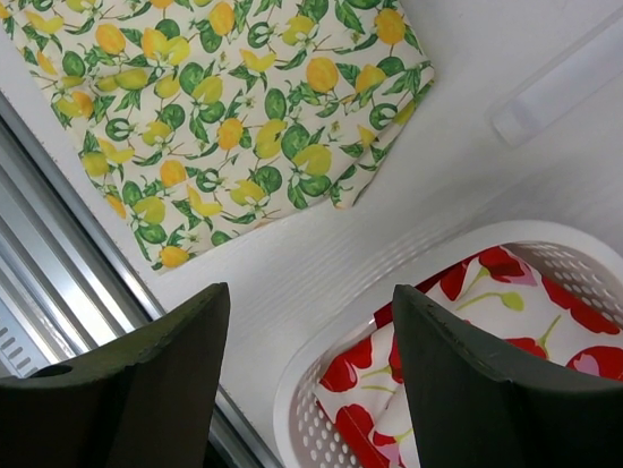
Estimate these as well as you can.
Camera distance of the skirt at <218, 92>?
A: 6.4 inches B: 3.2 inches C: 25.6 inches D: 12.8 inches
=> D
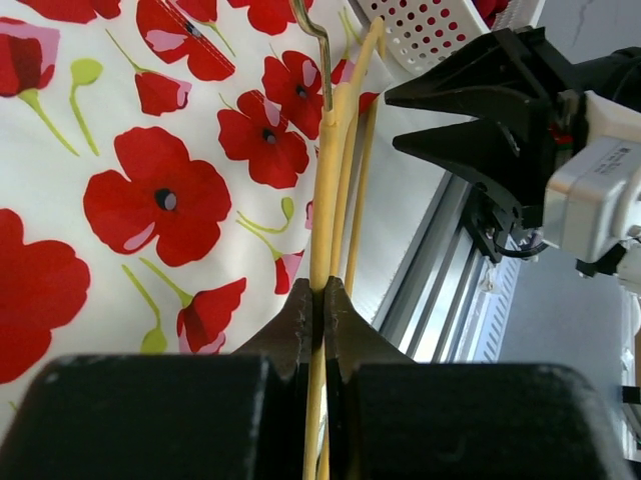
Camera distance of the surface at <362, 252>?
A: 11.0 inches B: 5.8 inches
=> A
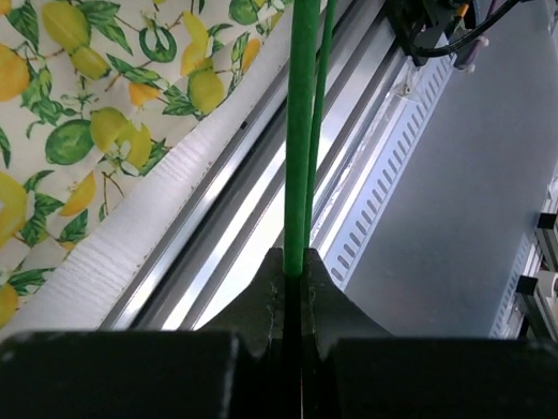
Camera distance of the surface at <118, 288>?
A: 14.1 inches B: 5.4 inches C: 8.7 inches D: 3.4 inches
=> C
